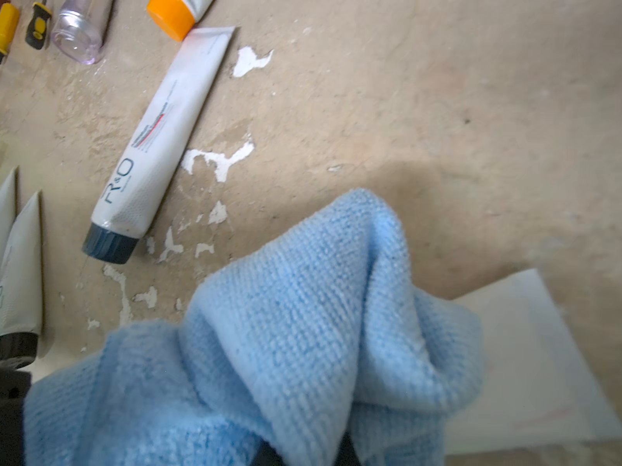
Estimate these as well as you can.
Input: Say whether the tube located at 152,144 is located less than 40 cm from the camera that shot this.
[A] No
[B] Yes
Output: B
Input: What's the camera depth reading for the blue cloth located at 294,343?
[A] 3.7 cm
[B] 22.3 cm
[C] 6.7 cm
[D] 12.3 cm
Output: C
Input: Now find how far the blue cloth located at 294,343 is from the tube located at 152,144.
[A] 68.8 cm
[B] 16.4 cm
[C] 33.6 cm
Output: B
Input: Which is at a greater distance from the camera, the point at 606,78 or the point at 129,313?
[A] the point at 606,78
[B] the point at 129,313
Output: B
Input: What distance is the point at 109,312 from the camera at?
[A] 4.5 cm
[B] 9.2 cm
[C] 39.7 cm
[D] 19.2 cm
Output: D
